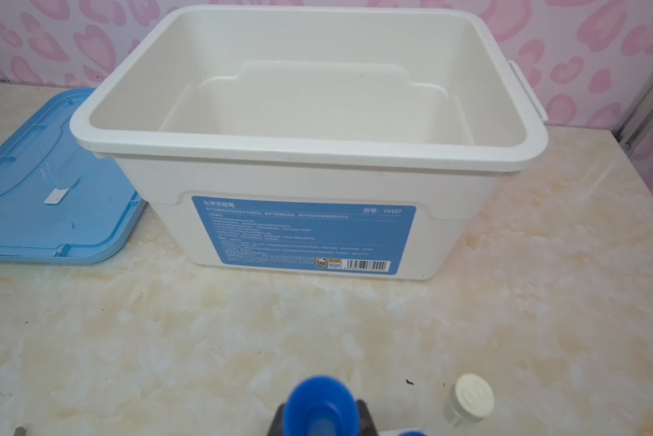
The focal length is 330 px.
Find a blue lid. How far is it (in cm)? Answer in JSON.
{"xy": [319, 413], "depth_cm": 7.1}
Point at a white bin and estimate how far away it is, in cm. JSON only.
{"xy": [348, 153], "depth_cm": 20.2}
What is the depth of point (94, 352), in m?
0.305
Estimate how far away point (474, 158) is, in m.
0.196
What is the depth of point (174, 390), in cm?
28.4
